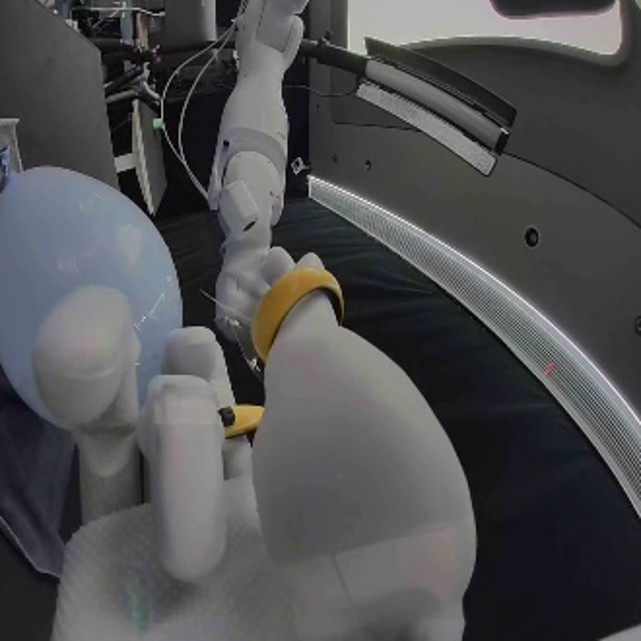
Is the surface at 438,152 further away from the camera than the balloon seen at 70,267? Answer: yes
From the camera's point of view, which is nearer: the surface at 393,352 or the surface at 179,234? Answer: the surface at 393,352
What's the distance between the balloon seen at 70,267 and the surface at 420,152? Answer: 1.90 m
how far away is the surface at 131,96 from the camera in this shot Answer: 1.08 m
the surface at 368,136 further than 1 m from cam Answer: yes
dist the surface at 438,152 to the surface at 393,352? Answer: 1.09 m
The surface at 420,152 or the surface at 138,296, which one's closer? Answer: the surface at 138,296
